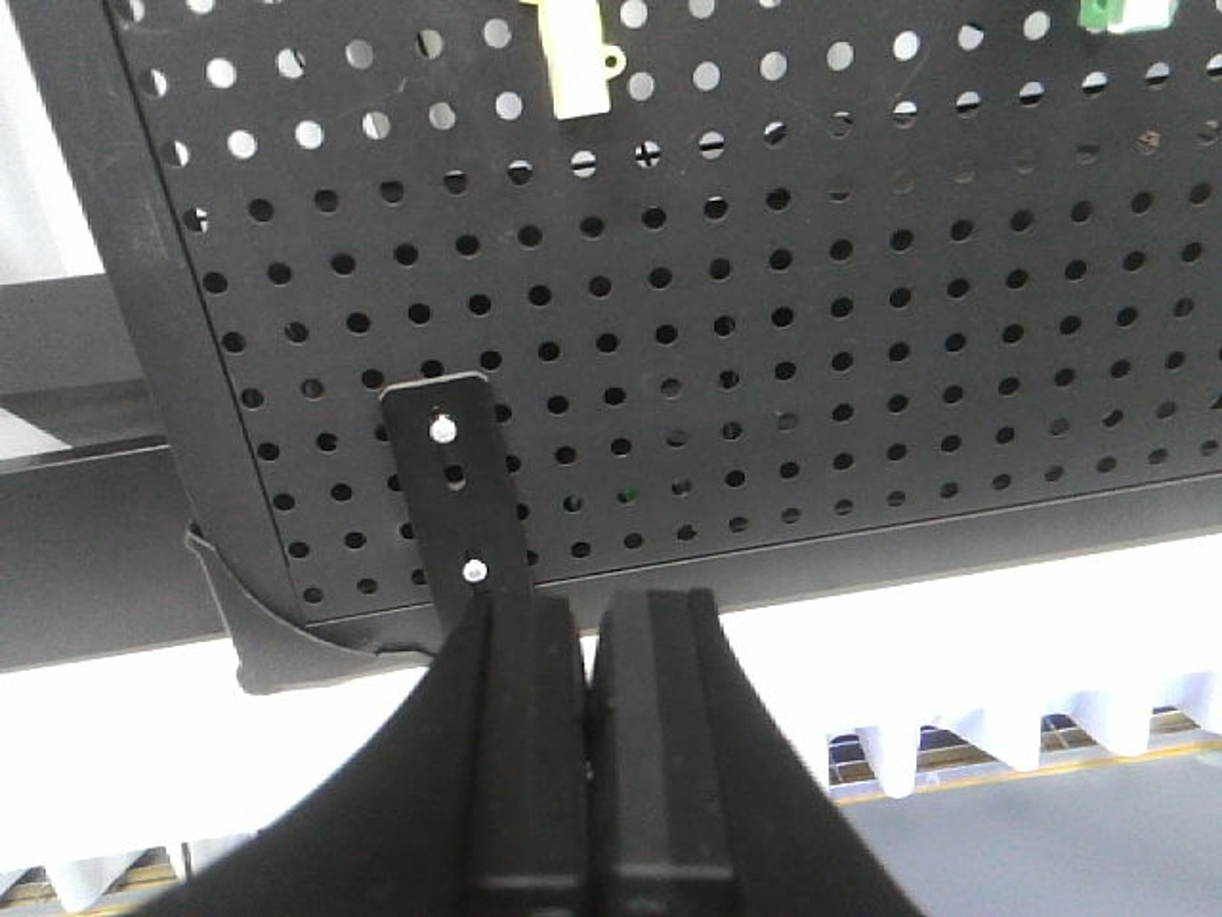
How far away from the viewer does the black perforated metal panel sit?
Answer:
9.9in
